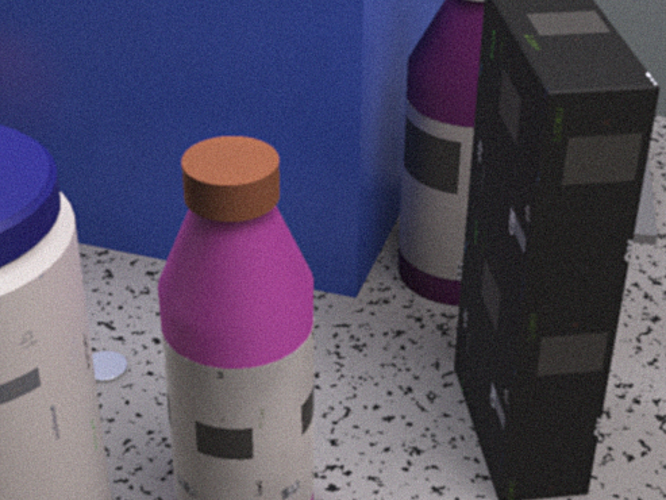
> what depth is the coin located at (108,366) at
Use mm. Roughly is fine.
Looks like 543 millimetres.
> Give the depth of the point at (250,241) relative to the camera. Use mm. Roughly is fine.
390 millimetres or so.
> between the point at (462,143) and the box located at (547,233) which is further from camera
The point at (462,143), I'd say.
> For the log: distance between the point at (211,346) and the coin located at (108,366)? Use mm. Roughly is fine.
Somewhere around 157 millimetres.
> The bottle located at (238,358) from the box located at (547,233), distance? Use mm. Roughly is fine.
The distance is about 108 millimetres.
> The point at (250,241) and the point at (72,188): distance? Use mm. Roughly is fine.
Around 241 millimetres, point to point.
